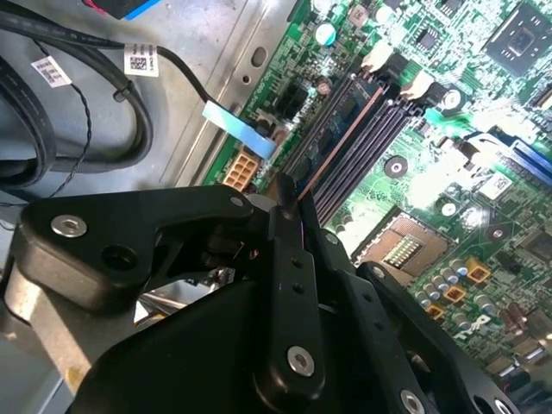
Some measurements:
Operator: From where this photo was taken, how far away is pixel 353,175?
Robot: About 6.6 inches.
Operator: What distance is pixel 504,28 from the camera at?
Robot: About 5.5 inches.
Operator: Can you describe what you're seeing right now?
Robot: I see black gripper fingers reaching over an open computer with a green motherboard, memory slots and a CPU socket, with black cables lying on the metal case to the left.
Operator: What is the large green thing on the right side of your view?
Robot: A computer circuit board
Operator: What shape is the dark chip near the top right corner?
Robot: Square
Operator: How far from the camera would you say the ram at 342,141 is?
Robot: About 6.3 inches.
